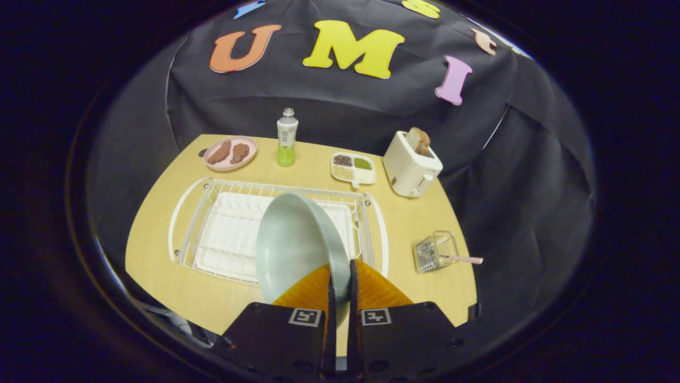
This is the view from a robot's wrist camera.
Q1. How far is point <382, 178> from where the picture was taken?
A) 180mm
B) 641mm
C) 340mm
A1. B

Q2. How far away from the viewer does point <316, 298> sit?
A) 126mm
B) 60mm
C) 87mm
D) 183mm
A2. C

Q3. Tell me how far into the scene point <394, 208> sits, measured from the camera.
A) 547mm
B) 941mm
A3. A

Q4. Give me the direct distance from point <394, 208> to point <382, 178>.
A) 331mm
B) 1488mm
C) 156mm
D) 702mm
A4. C

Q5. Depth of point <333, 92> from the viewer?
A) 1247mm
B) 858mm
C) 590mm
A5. C

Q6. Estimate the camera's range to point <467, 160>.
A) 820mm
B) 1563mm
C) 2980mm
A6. A

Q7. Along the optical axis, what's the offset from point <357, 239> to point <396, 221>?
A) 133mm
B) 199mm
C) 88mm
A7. C

